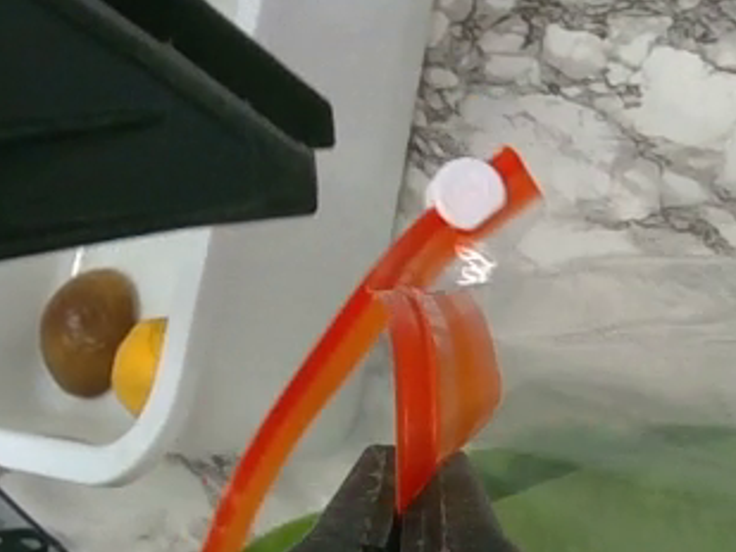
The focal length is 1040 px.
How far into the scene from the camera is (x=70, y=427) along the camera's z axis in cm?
62.0

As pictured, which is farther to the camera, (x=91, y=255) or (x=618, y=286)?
(x=91, y=255)

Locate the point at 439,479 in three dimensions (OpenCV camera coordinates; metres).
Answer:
(0.009, 0.025, 0.125)

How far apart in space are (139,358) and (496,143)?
0.683 feet

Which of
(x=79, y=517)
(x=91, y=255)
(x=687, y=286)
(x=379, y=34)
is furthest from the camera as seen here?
(x=91, y=255)

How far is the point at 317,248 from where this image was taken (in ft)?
1.53

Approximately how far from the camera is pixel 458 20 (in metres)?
0.54

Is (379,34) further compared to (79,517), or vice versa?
(79,517)

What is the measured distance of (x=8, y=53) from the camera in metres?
0.20

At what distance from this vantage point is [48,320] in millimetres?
624

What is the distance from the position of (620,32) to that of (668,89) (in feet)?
0.14

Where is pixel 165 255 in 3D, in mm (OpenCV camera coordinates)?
(-119, -11, 630)

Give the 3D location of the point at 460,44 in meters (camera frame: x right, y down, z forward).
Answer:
(0.049, -0.118, 0.535)

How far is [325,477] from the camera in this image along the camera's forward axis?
0.51m

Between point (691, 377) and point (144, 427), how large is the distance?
0.21m

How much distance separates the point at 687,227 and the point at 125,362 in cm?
28.6

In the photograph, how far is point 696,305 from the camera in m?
0.41

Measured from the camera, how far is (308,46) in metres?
0.45

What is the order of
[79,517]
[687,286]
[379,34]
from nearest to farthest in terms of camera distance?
[687,286]
[379,34]
[79,517]

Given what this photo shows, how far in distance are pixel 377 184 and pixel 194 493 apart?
0.663 feet

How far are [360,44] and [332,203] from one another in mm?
77

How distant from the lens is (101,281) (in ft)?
2.06
